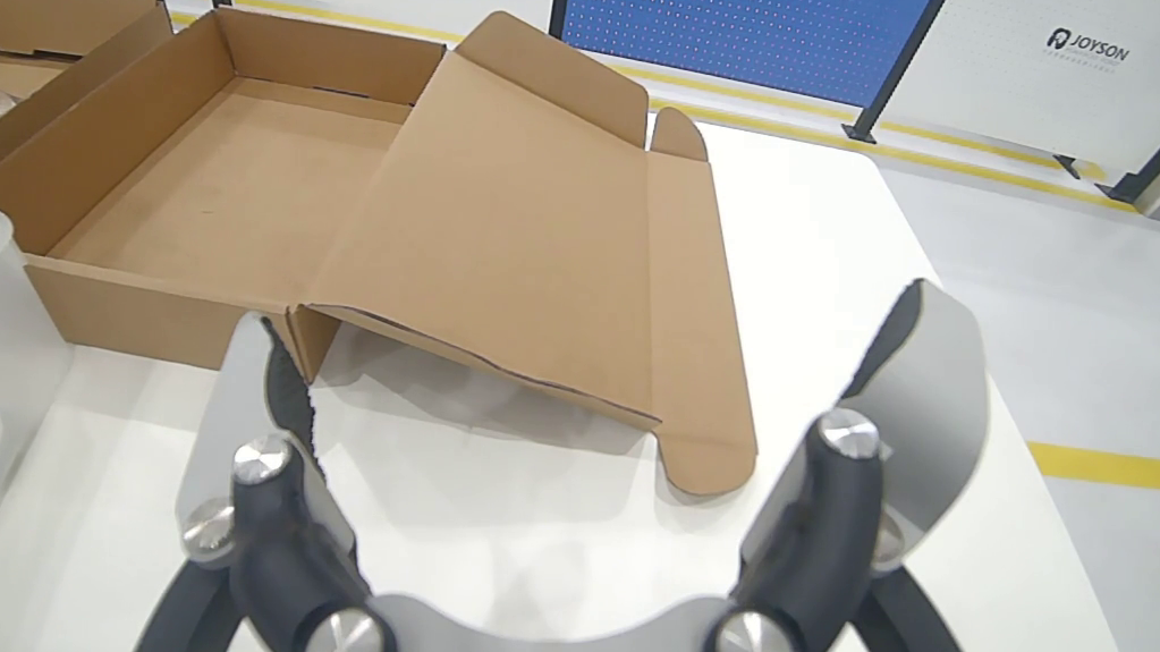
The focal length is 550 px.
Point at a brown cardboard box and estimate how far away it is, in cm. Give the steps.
Position in the image: (504, 226)
Opposite edges: (57, 120), (728, 285)
Apparent size = √((728 − 57)² + (285 − 120)²) = 691 px
Physical size ≈ 47.9 cm
Distance = focal length × physical size ÷ apparent size = 550 × 47.9 ÷ 691 = 38.1 cm
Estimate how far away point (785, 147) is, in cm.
58.0
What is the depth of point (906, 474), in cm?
8.3
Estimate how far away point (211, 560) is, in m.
0.08
